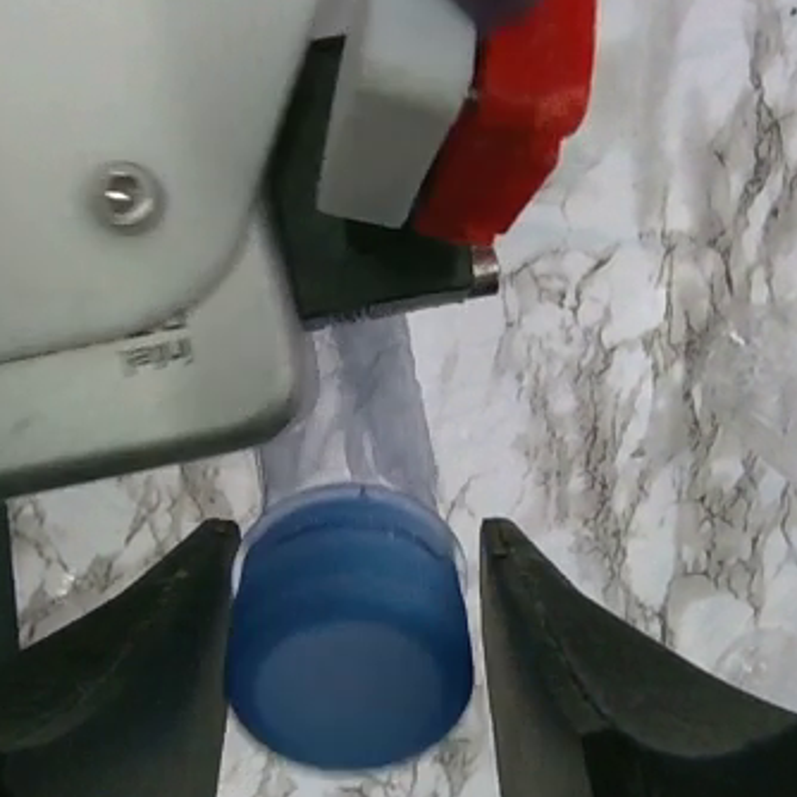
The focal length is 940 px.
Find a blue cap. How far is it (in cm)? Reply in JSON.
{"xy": [351, 676], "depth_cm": 11.8}
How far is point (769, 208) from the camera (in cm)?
39.3
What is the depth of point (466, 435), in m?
0.41
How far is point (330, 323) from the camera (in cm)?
8.6
